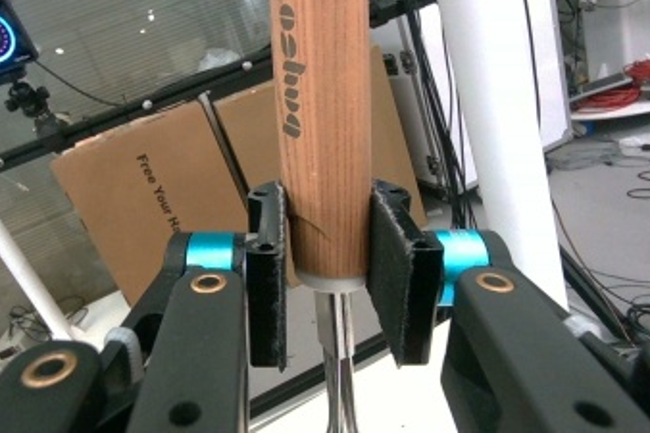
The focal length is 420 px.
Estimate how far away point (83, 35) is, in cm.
219.3
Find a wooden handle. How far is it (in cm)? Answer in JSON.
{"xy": [320, 45], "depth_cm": 8.7}
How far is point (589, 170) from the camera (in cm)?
195.6
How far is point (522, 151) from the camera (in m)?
0.12
